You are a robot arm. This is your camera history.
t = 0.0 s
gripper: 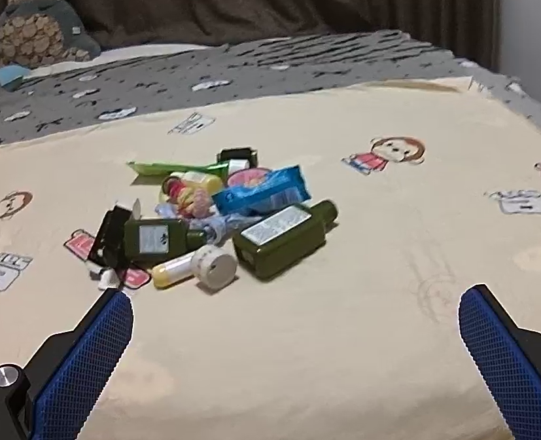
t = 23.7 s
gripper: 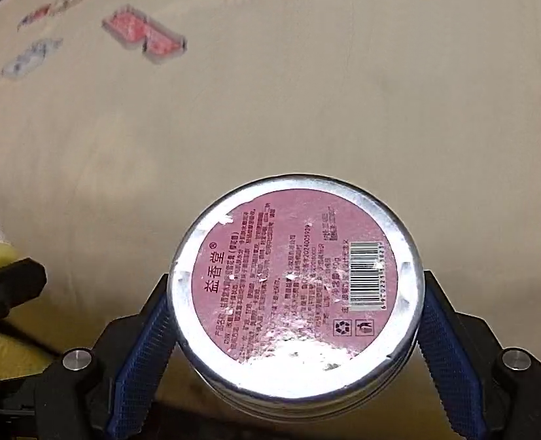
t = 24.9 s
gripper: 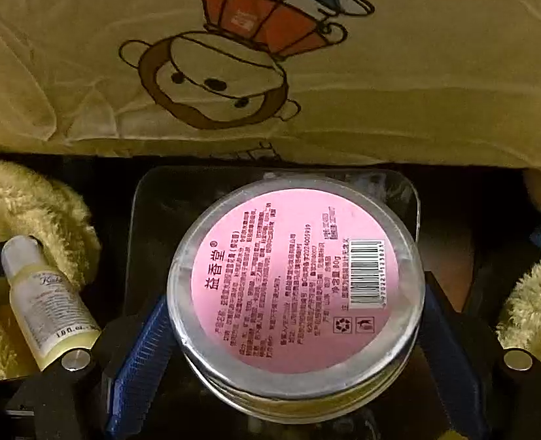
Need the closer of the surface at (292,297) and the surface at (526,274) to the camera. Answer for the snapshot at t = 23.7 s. the surface at (292,297)
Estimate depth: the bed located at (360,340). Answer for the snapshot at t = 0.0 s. 285mm
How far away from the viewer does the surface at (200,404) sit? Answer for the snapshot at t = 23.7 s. 319mm
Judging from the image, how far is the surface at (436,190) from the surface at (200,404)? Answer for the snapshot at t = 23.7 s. 269mm
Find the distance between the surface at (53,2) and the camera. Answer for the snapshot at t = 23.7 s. 466mm
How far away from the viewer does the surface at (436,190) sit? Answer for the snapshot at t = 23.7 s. 156mm
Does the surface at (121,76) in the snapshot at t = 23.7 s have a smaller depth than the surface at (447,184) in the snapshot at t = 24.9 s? yes
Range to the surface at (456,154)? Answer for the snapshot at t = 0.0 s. 501mm
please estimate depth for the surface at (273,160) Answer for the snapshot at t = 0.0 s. 551mm
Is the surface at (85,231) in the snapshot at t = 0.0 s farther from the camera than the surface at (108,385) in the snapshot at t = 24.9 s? yes
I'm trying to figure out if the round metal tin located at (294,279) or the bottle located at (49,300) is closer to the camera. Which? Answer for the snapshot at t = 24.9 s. the round metal tin
